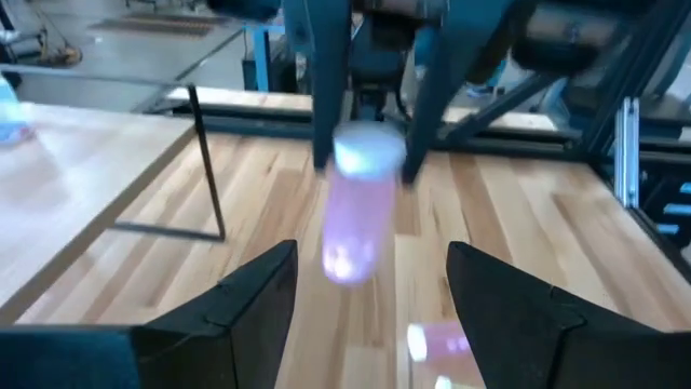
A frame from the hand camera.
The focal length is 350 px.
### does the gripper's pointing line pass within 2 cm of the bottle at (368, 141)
No

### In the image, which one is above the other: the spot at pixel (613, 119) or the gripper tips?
The spot at pixel (613, 119)

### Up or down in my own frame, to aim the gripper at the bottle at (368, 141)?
Up

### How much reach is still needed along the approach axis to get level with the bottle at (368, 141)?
Approx. 2.8 cm

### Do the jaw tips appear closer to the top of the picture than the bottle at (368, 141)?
No

